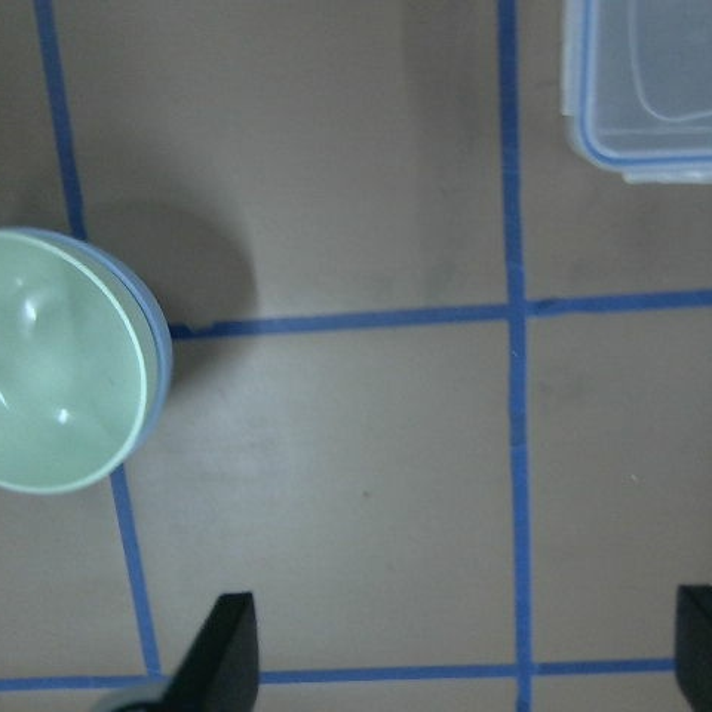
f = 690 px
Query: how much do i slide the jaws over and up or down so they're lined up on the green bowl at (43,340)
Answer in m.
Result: Correction is 0.225m to the left and 0.040m up.
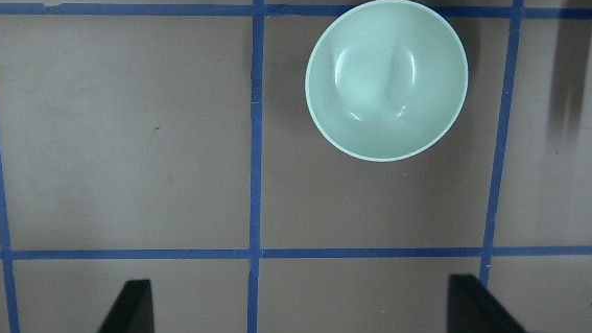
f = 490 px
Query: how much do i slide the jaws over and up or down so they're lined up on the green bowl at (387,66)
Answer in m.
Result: Correction is 0.104m to the right and 0.068m up.
